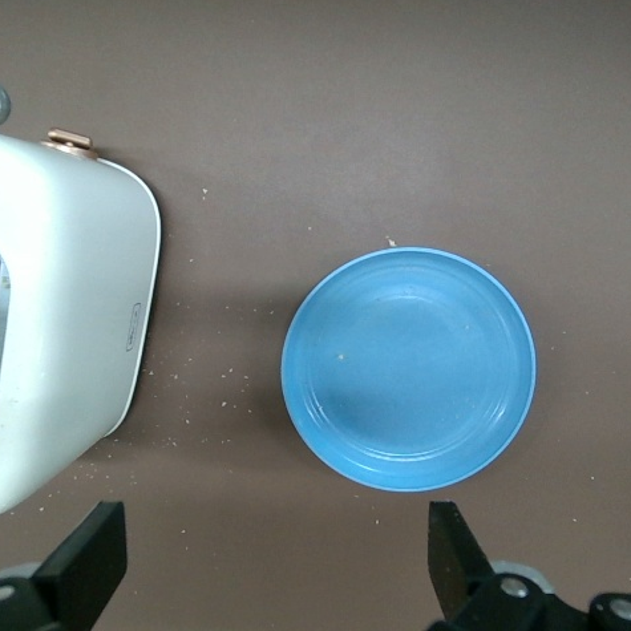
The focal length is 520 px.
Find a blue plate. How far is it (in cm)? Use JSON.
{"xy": [408, 371], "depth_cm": 42.4}
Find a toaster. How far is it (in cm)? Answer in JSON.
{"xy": [31, 238], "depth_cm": 26.5}
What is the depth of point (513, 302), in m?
0.392
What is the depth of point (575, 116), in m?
0.392
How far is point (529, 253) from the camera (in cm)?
41.1
